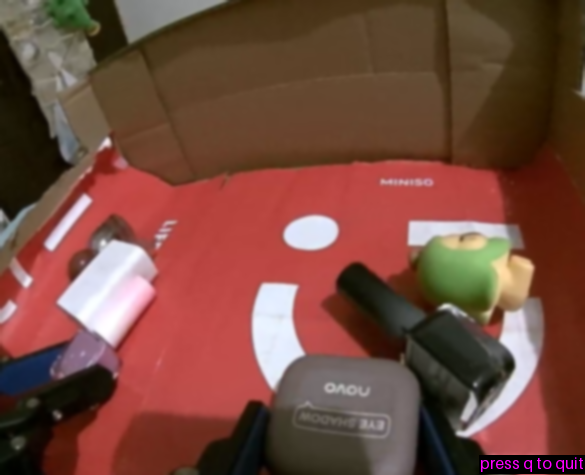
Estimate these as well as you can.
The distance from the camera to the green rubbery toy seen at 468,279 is 11.7 centimeters.
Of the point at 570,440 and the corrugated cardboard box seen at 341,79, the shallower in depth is the point at 570,440.
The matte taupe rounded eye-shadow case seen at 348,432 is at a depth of 9.0 centimeters.
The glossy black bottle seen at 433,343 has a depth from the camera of 9.9 centimeters.
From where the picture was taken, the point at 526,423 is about 9.5 centimeters away.
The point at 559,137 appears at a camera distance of 16.9 centimeters.
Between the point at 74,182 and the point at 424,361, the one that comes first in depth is the point at 424,361.
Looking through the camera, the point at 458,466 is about 6.4 centimeters away.
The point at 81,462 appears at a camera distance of 12.4 centimeters.
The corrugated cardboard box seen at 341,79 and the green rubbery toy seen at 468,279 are 16.0 centimeters apart.
